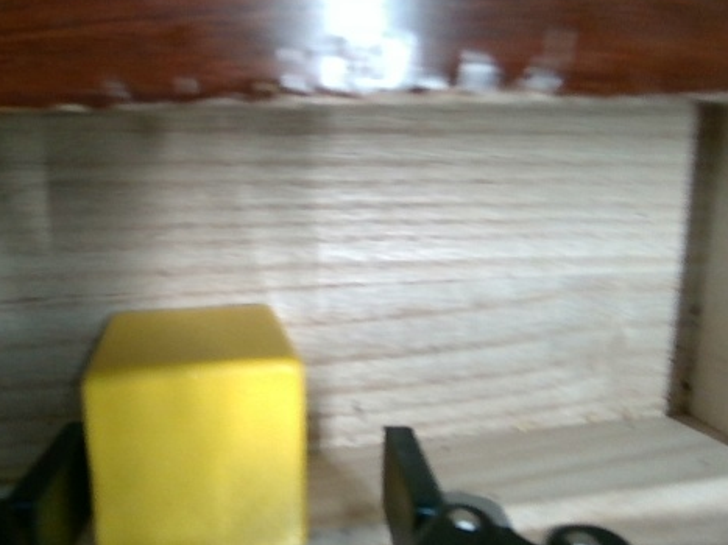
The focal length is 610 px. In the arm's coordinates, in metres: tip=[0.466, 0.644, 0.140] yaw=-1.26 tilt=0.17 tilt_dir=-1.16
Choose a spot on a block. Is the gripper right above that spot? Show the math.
Block: at (195, 433)
Spot straight below the gripper: (244, 450)
Error right in the image ≈ -0.013 m
Error up in the image ≈ 0.017 m
Image right, in the arm's axes = (cos(yaw), sin(yaw)) = (cos(-1.26), sin(-1.26)) = (0.306, -0.952)
Image up, in the arm's axes = (-sin(yaw), cos(yaw)) = (0.952, 0.306)
Move = error right · image right + error up · image up = -0.013 · (0.306, -0.952) + 0.017 · (0.952, 0.306) = (0.012, 0.018) m
Target = tip + move = (0.466, 0.644) + (0.012, 0.018) = (0.478, 0.662) m
Distance to move = √(0.012² + 0.018²) = 0.022 m
Lined up (within 0.02 m)? 0.022 ≥ 0.02, so no
